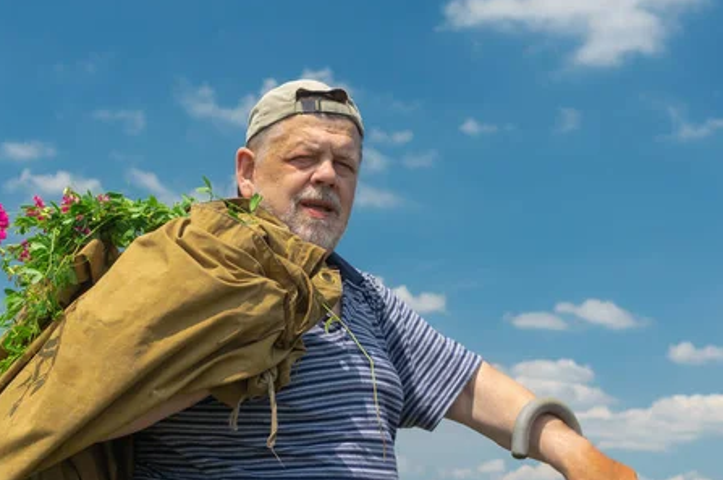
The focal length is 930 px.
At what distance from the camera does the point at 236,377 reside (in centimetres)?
193

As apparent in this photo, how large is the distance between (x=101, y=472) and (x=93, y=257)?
0.50 meters

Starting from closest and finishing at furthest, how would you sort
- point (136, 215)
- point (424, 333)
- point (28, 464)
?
point (28, 464), point (136, 215), point (424, 333)

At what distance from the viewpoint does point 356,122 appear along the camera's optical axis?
2686 millimetres

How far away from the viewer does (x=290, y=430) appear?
7.19 feet

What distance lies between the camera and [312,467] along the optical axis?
7.18ft

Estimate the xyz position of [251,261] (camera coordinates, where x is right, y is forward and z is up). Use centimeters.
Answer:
(-24, 201, -5)

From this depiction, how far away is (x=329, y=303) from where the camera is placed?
2.21 m

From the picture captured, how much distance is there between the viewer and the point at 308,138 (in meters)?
2.57

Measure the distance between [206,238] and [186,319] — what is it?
0.64ft

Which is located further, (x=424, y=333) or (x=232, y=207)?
(x=424, y=333)

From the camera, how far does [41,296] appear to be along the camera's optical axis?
211cm

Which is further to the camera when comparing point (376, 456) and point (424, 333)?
point (424, 333)

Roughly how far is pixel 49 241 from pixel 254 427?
2.18 ft

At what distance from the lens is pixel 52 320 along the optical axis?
6.85 feet

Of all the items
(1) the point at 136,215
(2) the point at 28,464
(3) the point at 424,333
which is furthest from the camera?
(3) the point at 424,333

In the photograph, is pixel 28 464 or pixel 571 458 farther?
pixel 571 458

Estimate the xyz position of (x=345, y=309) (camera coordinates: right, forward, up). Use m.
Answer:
(-0.05, 2.63, -0.20)

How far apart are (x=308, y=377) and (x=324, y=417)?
0.35 ft

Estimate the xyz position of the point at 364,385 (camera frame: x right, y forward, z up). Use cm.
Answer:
(1, 239, -38)

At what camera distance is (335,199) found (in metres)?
2.57

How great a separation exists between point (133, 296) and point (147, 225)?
358 millimetres

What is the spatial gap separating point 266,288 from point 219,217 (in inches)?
10.0
